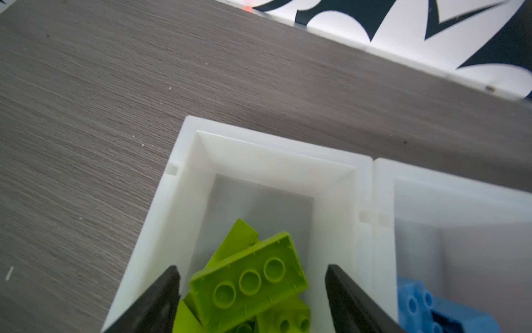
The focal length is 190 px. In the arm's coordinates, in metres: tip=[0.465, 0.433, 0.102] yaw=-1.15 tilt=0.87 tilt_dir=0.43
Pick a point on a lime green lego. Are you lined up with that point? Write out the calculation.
Lime green lego: pixel (255, 279)
Going straight down, the gripper lands at: (253, 270)
Error right in the picture: about 0.002 m
Error up in the picture: about -0.004 m
Picture right, in the arm's axes = (cos(yaw), sin(yaw)) = (cos(-1.15), sin(-1.15)) = (0.408, -0.913)
Picture up, in the arm's axes = (-sin(yaw), cos(yaw)) = (0.913, 0.408)
Move = error right * picture right + error up * picture up = 0.002 * (0.408, -0.913) + (-0.004) * (0.913, 0.408) = (-0.003, -0.003) m
Goal = tip + move = (0.465, 0.433) + (-0.003, -0.003) = (0.462, 0.430) m
Length of the move = sqrt((-0.003)^2 + (-0.003)^2) = 0.004 m
Lined up (within 0.02 m)? 0.004 < 0.02, so yes
